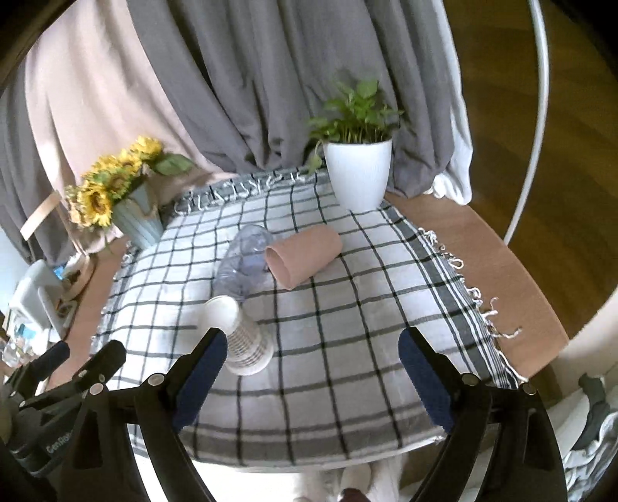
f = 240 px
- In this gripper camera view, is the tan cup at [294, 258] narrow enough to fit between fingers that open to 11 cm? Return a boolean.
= true
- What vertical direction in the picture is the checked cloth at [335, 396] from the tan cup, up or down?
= down
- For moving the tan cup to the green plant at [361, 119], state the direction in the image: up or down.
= up
